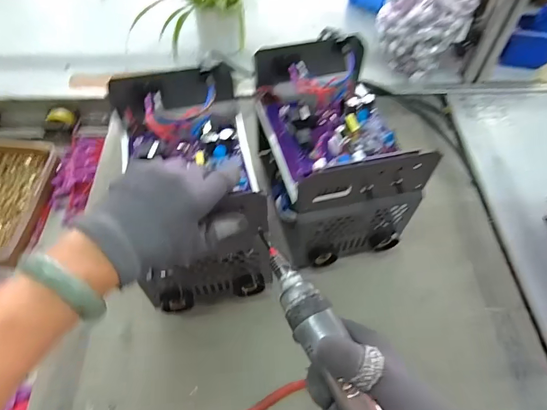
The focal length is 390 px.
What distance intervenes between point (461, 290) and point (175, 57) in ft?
1.91

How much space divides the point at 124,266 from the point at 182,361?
0.20 metres

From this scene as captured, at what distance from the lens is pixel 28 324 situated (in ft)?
0.83

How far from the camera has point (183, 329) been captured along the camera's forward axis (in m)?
0.48

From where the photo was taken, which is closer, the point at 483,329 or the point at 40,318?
the point at 40,318

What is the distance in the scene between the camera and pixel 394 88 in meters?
0.76

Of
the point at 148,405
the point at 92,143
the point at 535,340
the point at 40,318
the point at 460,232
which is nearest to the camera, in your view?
the point at 40,318

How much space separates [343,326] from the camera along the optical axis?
13.23 inches

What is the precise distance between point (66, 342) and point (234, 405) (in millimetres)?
214

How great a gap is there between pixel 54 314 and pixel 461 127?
2.190 feet

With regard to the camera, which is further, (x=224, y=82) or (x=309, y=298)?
(x=224, y=82)

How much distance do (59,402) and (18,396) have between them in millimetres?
104

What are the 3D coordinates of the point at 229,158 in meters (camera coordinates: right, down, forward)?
(-0.051, -0.053, 0.449)

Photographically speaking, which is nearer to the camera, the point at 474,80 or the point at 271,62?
the point at 271,62

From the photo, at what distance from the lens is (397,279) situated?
0.52 m

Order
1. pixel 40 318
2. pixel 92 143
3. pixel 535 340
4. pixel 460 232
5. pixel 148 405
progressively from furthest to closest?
pixel 92 143, pixel 460 232, pixel 535 340, pixel 148 405, pixel 40 318

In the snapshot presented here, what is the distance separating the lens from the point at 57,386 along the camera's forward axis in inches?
17.16

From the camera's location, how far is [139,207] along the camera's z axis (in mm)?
310

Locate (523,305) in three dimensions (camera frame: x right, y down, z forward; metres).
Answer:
(0.324, 0.130, 0.500)

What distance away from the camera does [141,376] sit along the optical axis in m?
0.45

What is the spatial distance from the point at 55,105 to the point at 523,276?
32.08 inches

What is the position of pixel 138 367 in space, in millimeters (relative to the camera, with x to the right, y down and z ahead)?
(-157, 189, 453)

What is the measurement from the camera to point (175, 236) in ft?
1.06
